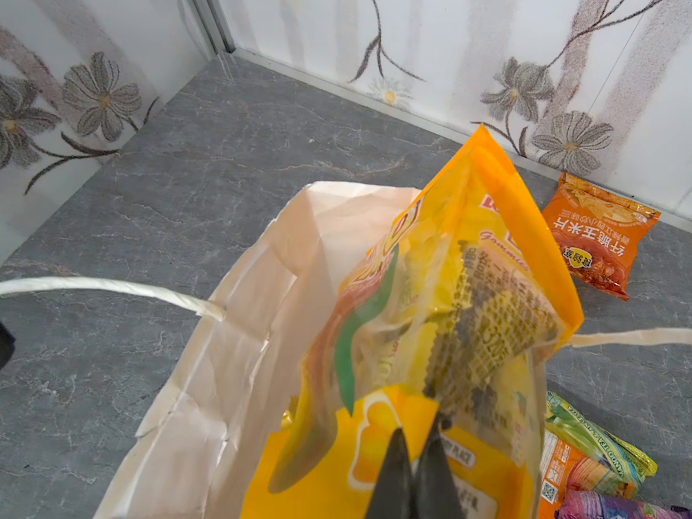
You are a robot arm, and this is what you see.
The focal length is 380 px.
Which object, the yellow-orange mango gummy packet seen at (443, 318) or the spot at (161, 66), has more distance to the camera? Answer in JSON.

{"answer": "spot at (161, 66)"}

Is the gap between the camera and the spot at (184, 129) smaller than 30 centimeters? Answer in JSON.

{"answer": false}

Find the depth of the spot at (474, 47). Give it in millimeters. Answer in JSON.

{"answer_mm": 457}

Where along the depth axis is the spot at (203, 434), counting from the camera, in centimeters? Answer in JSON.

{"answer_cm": 19.8}

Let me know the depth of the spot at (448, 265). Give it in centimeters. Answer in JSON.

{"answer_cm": 10.7}

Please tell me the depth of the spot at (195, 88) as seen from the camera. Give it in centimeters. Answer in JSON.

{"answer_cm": 62.5}

